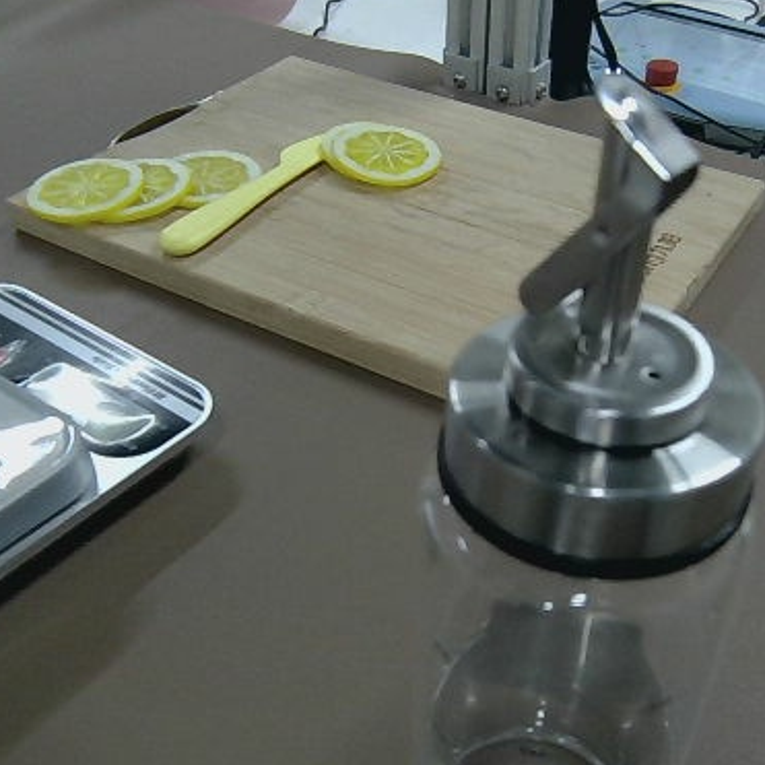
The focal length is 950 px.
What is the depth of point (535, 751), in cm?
17.2
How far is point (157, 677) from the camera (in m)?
0.298
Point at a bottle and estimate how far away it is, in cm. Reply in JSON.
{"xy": [590, 483], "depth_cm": 13.6}
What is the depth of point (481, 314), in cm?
42.3
